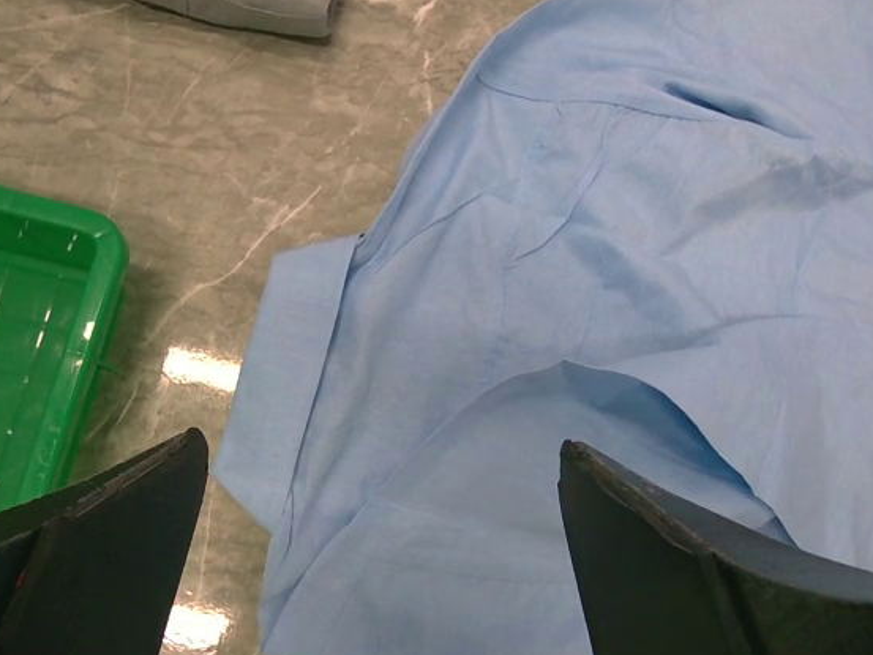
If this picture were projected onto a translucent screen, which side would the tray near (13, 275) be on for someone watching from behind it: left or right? Right
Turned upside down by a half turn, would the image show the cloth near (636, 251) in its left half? Yes
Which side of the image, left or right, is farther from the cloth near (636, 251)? Left
